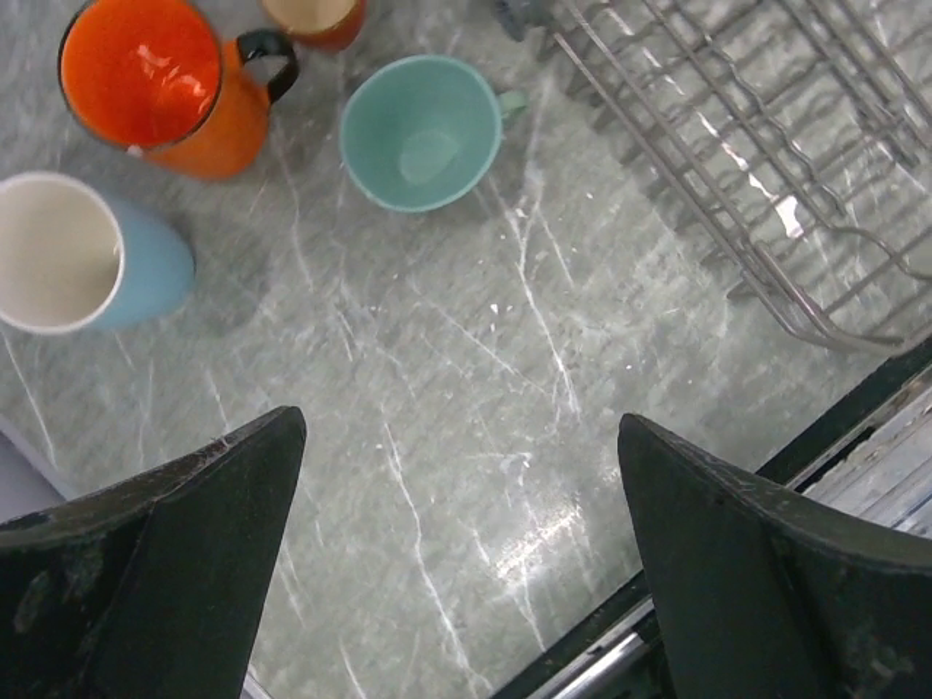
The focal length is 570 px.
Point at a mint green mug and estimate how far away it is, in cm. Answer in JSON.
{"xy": [423, 123], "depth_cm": 37.7}
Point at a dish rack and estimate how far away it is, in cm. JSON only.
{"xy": [772, 120], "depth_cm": 37.8}
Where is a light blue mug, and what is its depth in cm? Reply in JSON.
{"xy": [89, 261], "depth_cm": 37.7}
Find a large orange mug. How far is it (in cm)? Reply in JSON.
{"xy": [163, 91], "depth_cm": 37.4}
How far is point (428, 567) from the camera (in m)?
0.408
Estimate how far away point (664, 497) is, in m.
0.116
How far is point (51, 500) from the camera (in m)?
0.422
